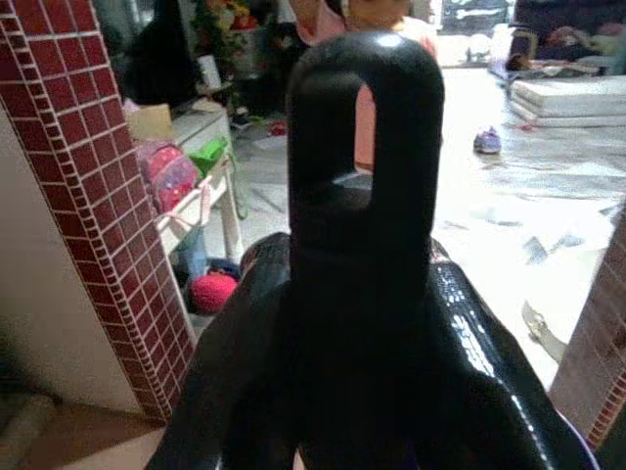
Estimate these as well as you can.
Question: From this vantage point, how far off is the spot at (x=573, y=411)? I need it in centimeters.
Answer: 79.7 centimeters

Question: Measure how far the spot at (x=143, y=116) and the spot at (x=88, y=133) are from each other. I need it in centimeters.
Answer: 49.6 centimeters

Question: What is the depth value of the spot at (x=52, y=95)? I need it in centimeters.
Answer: 55.8 centimeters

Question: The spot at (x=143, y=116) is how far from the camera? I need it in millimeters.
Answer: 1089 millimeters

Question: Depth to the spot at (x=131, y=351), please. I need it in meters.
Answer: 0.807 meters

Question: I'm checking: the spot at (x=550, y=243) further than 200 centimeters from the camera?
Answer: no

